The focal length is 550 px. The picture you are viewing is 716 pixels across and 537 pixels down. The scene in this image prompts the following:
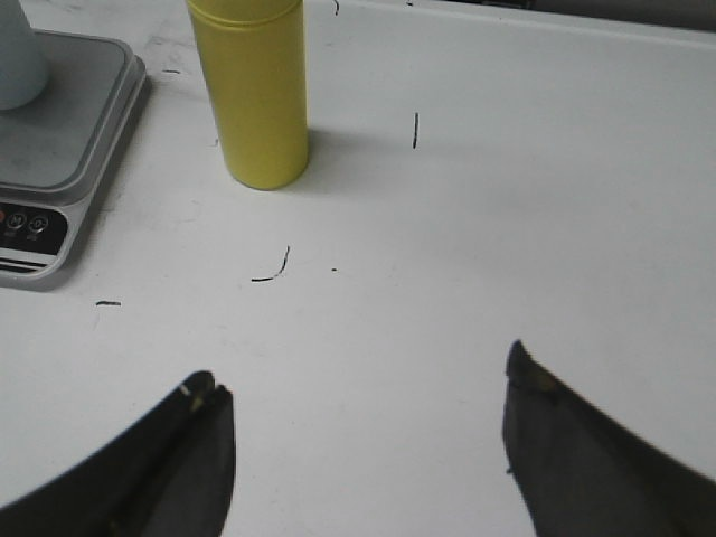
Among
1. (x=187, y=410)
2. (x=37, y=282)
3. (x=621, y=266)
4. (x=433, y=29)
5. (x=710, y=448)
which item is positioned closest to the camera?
(x=187, y=410)

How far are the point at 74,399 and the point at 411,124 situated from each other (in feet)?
1.031

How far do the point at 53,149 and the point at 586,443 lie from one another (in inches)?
15.37

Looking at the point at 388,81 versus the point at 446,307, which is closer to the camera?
the point at 446,307

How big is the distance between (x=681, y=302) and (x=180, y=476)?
39.2cm

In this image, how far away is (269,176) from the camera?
39.9 centimetres

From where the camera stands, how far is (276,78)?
0.326 metres

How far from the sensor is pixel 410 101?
0.468 meters

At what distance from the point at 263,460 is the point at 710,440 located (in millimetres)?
271

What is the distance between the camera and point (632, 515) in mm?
65

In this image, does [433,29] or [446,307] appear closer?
[446,307]

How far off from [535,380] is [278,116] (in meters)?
0.287

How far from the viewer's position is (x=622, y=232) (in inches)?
16.28

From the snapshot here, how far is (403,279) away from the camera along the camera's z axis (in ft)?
1.259

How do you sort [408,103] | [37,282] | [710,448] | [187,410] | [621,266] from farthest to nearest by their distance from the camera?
[408,103] > [621,266] > [37,282] > [710,448] > [187,410]

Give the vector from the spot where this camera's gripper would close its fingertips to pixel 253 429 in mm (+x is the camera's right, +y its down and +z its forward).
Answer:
(-63, 71, 212)

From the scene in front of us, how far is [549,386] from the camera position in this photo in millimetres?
98

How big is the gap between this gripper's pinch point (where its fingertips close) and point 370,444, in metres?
0.225

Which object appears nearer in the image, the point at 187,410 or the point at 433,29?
the point at 187,410

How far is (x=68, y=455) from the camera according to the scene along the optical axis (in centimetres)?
31.5

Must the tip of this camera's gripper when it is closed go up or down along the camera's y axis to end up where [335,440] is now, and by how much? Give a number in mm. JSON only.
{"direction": "down", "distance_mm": 77}

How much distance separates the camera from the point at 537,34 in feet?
1.703

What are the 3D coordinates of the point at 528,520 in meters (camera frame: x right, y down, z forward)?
(0.097, 0.149, 0.311)

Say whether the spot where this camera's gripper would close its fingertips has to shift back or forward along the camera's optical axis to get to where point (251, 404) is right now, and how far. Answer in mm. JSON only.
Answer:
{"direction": "forward", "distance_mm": 219}

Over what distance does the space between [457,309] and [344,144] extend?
16.2 cm

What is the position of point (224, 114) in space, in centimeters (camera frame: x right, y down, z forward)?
(-8.3, -9.0, 35.3)

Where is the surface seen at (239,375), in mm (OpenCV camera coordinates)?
(-71, 75, 344)
